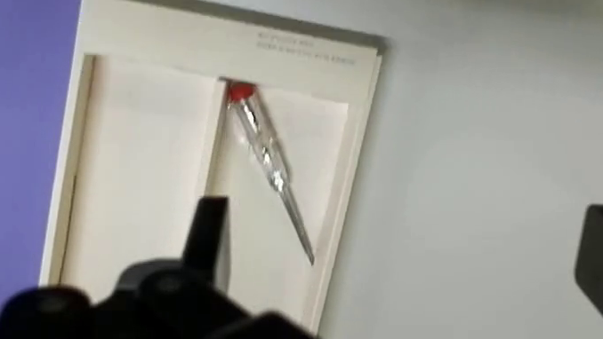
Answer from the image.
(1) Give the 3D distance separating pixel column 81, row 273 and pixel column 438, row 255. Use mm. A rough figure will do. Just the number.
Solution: 248
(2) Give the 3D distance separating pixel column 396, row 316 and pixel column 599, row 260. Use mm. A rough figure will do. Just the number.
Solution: 333
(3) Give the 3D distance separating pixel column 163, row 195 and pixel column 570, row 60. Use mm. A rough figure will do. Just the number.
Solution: 291
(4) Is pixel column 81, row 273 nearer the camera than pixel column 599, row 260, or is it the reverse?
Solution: pixel column 599, row 260
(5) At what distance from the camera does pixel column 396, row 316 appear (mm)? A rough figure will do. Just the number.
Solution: 475
